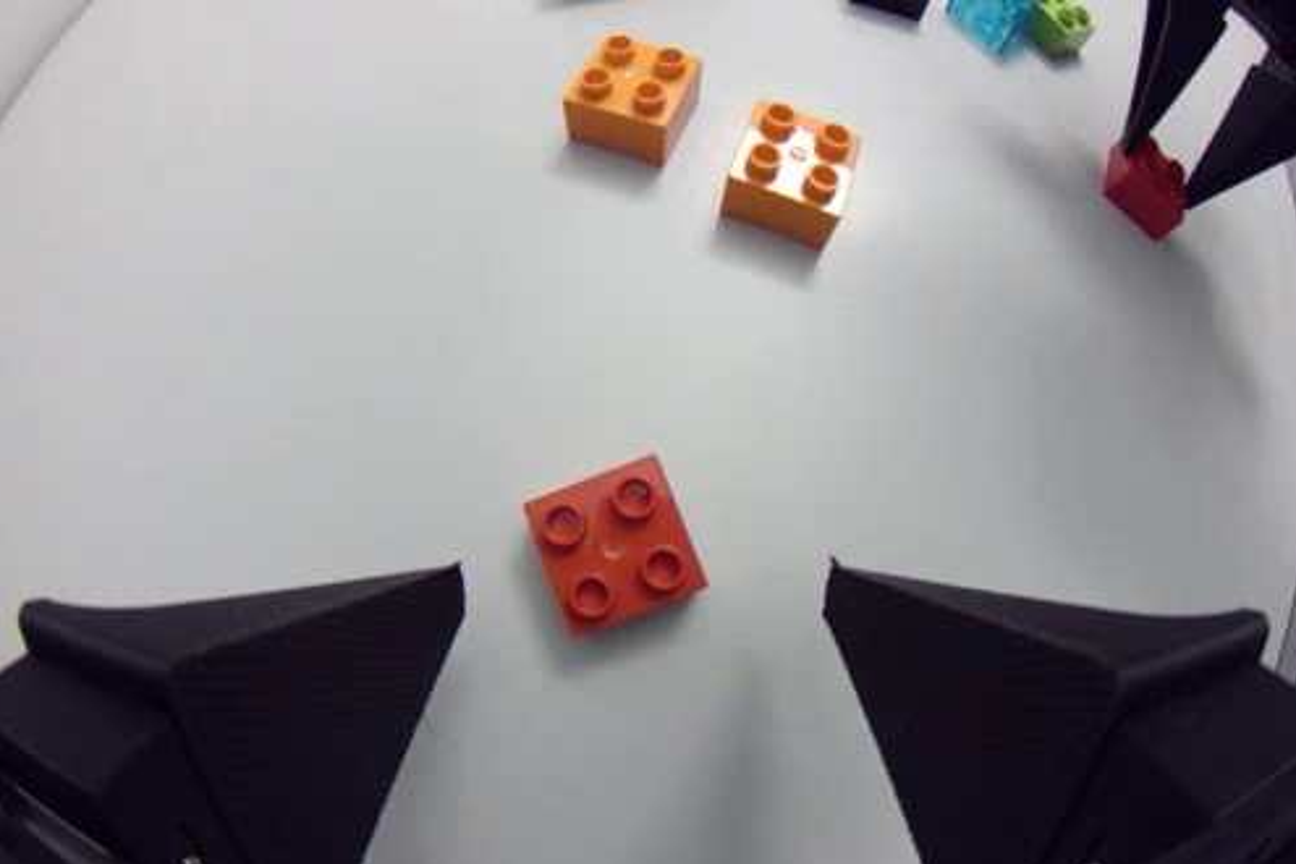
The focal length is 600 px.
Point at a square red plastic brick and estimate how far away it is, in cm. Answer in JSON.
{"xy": [611, 540], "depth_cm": 12.4}
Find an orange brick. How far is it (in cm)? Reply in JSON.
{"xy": [629, 95], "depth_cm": 14.7}
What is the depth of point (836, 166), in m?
0.14
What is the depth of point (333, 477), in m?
0.15
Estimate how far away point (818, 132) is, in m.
0.14
